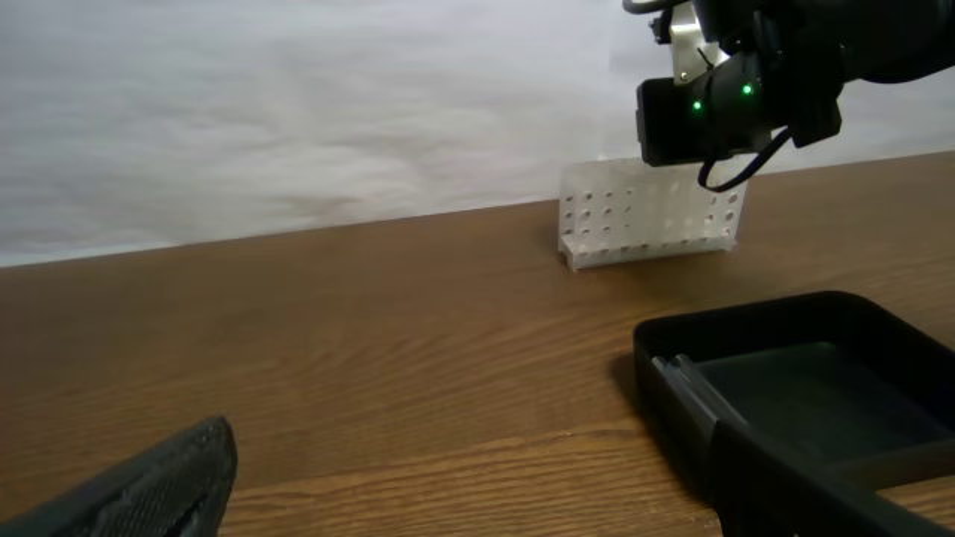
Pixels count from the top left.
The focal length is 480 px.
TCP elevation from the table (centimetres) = 17.4
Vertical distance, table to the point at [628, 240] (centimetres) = 2.5
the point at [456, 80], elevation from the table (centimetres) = 16.4
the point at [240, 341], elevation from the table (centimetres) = 0.0
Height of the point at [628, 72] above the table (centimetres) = 15.5
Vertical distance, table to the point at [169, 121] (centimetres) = 14.9
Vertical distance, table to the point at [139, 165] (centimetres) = 10.2
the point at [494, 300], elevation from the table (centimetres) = 0.0
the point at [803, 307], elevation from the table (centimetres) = 3.5
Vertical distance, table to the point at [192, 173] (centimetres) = 8.7
